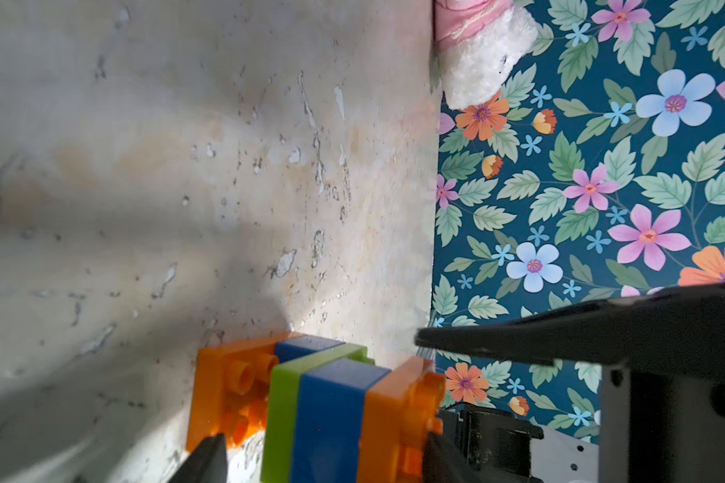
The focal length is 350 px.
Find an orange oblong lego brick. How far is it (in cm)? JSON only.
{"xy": [405, 396], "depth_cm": 9.3}
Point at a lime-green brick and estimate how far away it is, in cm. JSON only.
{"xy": [285, 376], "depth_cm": 10.0}
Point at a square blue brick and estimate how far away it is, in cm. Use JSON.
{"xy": [334, 387], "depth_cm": 9.5}
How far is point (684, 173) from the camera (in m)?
0.563
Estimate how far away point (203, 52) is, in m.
0.109
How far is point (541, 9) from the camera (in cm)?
58.4
